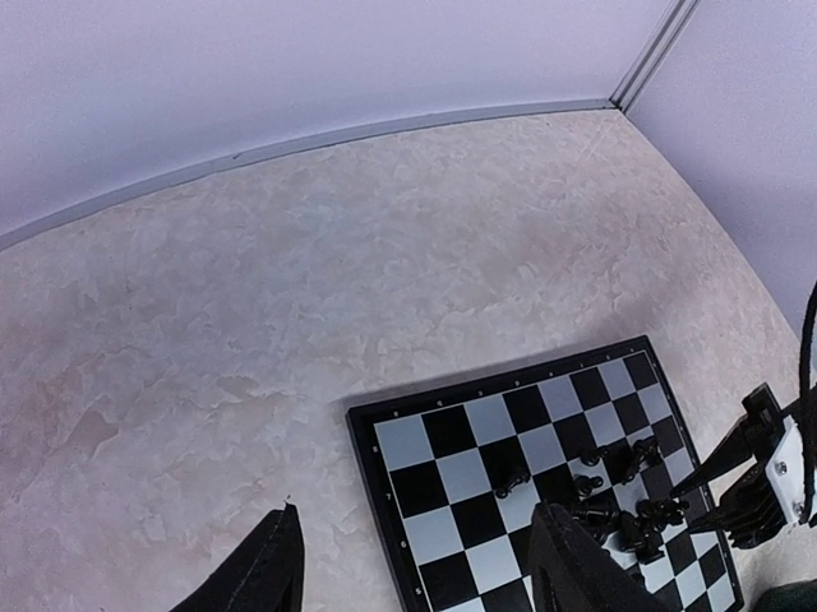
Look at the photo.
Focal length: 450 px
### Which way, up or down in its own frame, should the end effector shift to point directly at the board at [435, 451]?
Down

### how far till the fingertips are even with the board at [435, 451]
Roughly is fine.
About 0.15m

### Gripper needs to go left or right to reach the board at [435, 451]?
Right

